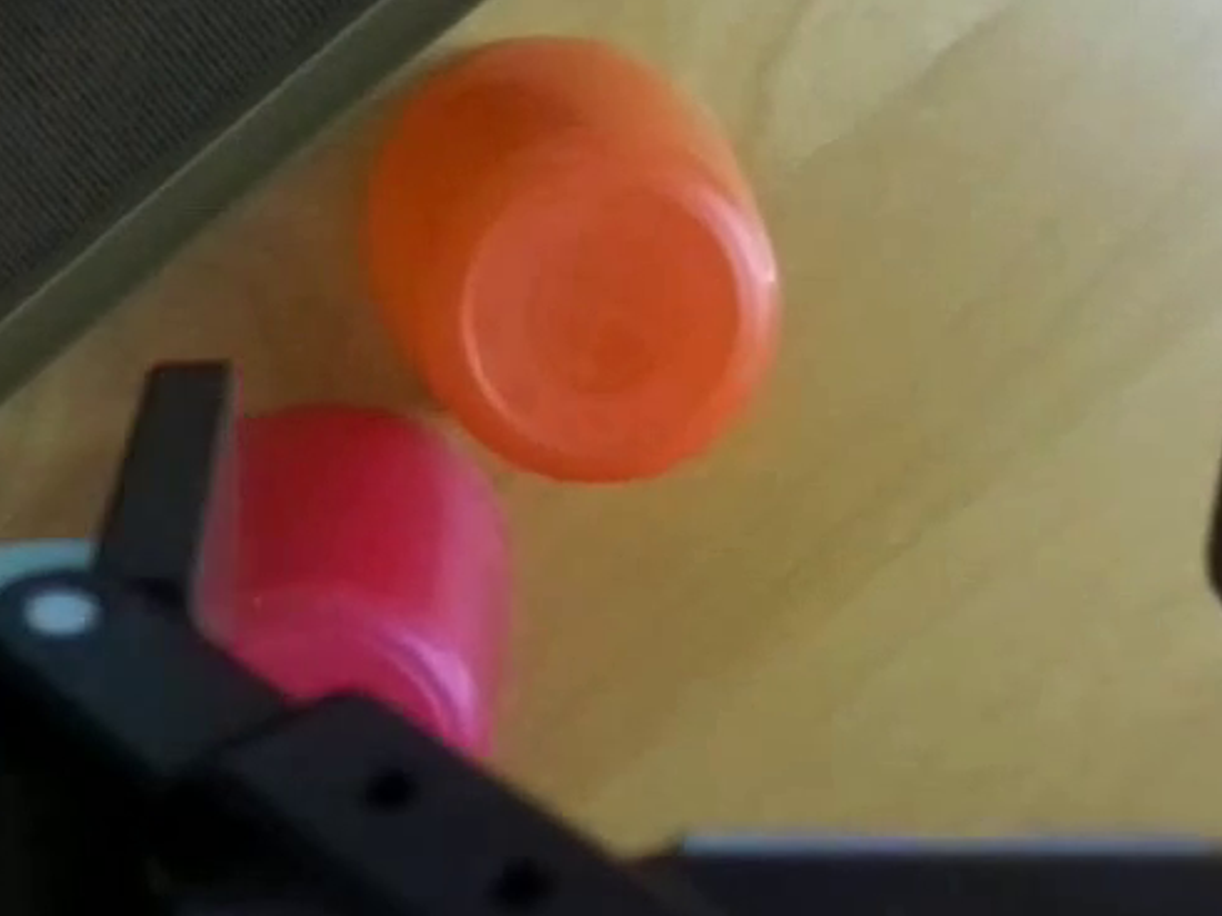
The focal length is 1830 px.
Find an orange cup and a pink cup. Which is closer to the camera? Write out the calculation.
Orange cup: pixel (568, 247), depth ~ 27.6 cm
Pink cup: pixel (357, 571), depth ~ 30.5 cm
Compare the depths: 27.6 < 30.5
Answer: orange cup
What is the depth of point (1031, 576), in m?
0.38
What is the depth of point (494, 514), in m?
0.37
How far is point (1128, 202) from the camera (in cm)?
36.4
